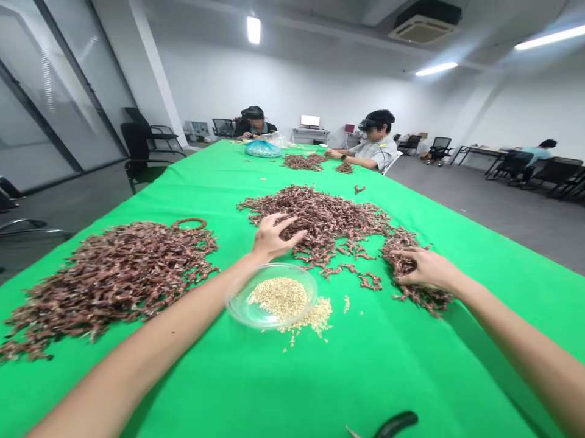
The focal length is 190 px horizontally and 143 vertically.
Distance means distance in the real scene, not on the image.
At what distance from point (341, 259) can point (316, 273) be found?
0.258 ft

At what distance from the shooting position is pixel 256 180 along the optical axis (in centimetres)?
95.9

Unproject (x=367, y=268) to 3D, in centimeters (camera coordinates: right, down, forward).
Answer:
(17.2, 15.1, 42.3)

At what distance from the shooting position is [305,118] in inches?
204.54

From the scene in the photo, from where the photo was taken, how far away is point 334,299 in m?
0.360

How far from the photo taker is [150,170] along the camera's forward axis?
222.5 cm

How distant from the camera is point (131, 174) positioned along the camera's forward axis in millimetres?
1837

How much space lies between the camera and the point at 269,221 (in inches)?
18.16

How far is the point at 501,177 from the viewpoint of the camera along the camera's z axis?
13.269 feet

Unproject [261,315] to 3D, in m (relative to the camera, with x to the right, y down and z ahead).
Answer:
(-0.050, 0.213, 0.333)

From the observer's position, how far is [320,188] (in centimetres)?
92.0

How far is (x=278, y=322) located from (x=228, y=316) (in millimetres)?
82

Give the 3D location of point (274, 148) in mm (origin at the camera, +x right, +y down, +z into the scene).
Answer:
(-127, -706, 1484)

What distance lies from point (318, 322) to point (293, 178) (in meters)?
0.893

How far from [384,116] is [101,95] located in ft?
11.464

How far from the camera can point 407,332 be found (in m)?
0.294

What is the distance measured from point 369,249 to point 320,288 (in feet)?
0.661
